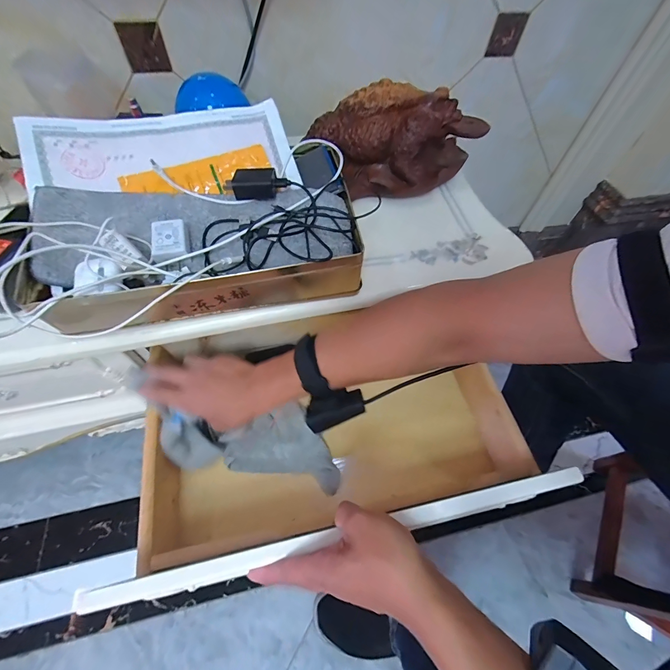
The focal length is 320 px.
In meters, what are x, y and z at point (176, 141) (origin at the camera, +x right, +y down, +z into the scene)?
(-0.200, -0.244, 0.409)

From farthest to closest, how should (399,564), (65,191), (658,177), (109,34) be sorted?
(658,177) > (109,34) > (65,191) > (399,564)

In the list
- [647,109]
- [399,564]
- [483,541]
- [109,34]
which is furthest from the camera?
[647,109]

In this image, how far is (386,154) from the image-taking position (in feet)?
1.522

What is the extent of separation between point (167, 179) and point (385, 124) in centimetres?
29.6

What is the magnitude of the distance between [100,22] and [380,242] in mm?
496

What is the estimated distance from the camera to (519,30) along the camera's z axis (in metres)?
0.583

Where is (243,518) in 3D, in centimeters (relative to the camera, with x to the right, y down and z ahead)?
(-12.2, 24.4, 43.1)

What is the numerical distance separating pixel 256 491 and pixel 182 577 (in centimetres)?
17.2

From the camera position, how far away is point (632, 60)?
681 millimetres

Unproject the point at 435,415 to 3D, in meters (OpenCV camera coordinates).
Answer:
(0.160, 0.127, 0.513)

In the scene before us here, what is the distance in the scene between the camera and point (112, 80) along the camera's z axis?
0.499 m

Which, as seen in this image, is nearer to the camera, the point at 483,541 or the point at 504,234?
the point at 504,234

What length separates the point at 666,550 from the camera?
677 mm

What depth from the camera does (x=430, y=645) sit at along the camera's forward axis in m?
0.223

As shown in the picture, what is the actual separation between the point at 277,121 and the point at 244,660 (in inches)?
34.56

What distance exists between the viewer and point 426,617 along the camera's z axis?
0.225 metres

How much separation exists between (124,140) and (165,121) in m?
0.054

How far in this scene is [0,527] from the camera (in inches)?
26.24

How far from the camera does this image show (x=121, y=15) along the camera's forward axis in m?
0.451

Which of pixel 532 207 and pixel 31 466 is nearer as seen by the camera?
pixel 31 466

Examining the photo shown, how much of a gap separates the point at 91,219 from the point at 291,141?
38.1 centimetres

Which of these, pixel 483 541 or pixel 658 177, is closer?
pixel 483 541
